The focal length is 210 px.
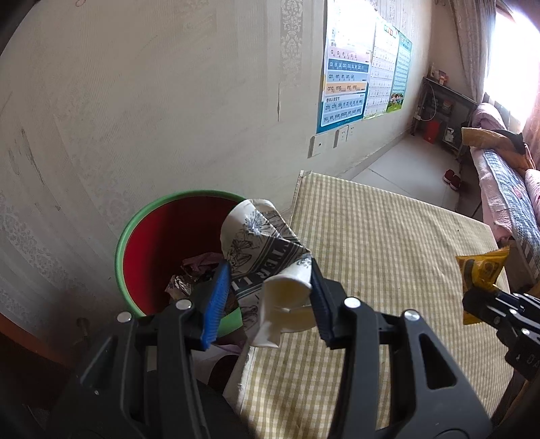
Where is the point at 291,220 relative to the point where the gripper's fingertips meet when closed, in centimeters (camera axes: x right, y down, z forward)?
(3.7, -2.2, 21.1)

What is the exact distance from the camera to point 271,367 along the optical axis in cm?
18.1

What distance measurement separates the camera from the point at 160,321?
6.4 centimetres

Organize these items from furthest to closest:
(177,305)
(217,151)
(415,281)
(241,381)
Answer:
(217,151) > (415,281) > (241,381) > (177,305)

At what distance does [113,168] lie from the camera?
1.049 ft

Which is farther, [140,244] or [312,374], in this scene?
[140,244]

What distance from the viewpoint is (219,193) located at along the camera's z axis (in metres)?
0.344

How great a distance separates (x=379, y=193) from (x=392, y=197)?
29 millimetres

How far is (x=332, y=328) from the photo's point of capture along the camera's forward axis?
0.066 metres

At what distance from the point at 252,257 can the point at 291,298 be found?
0.033 metres

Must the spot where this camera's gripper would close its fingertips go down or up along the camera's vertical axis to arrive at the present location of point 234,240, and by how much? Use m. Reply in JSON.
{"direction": "up", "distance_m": 0.018}

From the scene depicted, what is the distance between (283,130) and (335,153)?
1.332 feet

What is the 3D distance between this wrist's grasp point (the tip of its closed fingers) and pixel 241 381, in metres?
0.146

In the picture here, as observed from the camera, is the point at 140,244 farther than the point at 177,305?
Yes

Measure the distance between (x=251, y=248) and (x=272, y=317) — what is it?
0.042 metres

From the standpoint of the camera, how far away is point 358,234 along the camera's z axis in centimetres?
31.4

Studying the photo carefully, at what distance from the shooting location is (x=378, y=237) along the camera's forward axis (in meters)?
0.311

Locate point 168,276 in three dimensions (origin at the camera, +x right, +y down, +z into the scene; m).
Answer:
(-0.207, 0.131, 0.378)

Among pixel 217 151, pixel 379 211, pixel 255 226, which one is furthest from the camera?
pixel 217 151

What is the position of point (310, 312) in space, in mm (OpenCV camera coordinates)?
(23, 56, 104)

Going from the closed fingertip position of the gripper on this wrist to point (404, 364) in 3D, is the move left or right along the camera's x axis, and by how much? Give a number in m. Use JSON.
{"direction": "right", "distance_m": 0.045}

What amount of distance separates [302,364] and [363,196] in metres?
0.320

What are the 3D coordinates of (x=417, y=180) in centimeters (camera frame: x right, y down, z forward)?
(108.6, -23.2, 122.6)

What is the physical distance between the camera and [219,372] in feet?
1.456

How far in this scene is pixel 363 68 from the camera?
0.670 meters

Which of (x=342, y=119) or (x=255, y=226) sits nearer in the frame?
(x=255, y=226)

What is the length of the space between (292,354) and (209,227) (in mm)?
275
